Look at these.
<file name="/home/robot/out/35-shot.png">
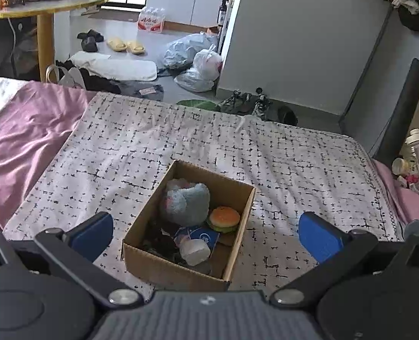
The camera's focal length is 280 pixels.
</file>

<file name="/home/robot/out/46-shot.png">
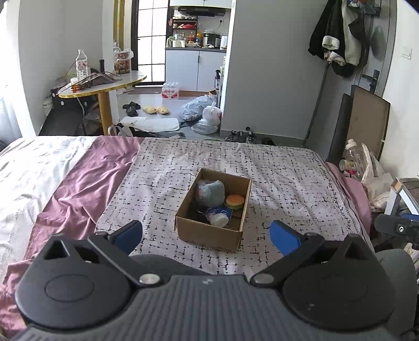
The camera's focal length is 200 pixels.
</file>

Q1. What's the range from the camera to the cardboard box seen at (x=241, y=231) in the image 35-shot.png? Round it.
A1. 40 centimeters

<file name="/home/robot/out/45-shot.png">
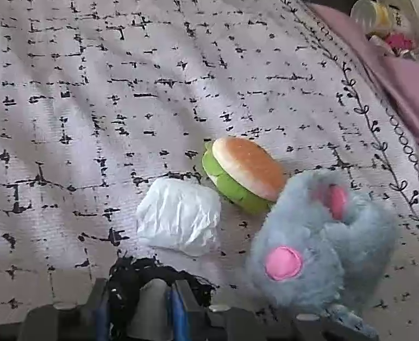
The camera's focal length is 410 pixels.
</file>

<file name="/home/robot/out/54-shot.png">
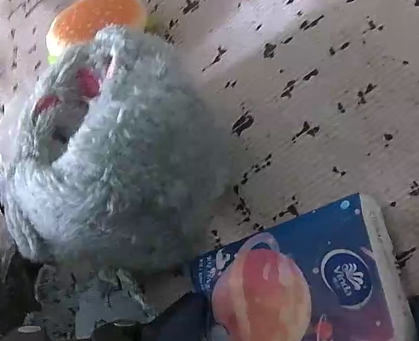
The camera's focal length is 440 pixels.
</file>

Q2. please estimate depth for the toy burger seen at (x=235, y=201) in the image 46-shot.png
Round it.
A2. 53 centimeters

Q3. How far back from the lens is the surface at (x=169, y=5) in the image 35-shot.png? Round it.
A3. 231 centimeters

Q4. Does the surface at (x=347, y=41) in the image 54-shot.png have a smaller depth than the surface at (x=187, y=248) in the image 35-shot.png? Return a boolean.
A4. true

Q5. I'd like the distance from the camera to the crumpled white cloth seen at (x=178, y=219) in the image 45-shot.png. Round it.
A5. 21 centimeters

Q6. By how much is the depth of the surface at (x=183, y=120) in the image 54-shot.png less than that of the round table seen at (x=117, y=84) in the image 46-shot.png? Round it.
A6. 66 centimeters

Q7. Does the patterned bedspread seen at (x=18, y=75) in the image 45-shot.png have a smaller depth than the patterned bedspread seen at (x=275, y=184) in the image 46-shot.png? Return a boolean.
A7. true

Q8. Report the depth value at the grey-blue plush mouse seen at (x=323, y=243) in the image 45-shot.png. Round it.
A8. 18 centimeters

